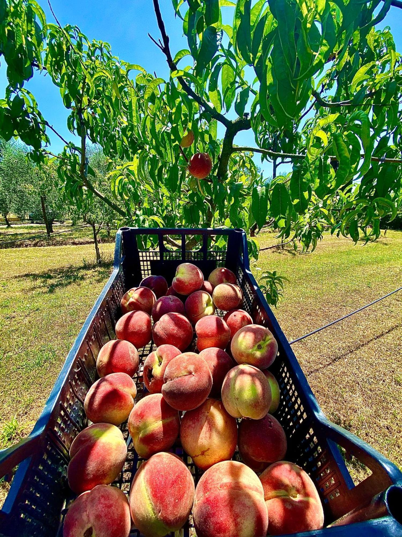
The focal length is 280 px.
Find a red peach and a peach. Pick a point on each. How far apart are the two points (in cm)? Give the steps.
Red peach: at (153, 425), depth ≈ 30.0 cm
Peach: at (96, 457), depth ≈ 28.1 cm
Gap across the image ≈ 5.8 cm
Depth gap = 30.0 - 28.1 = 1.9 cm
Distance = sqrt(gap across the image^2 + depth gap^2) = sqrt(5.8^2 + 1.9^2) = 6.1 cm
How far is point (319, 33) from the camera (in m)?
0.27
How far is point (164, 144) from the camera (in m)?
0.39
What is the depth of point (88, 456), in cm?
28.1
